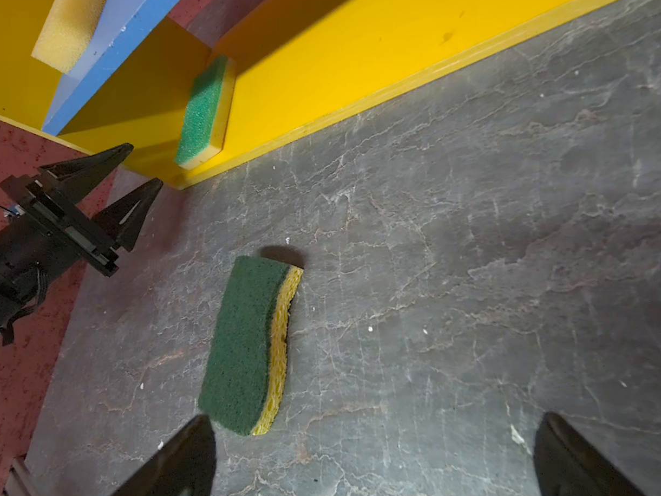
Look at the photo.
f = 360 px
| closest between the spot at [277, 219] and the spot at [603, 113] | The spot at [603, 113]. |
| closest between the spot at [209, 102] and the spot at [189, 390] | The spot at [189, 390]. |
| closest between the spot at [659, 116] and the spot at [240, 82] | The spot at [659, 116]. |
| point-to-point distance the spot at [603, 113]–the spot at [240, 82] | 367 mm. |
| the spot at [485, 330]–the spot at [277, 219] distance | 202 mm. |
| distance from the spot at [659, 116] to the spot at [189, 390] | 383 mm. |
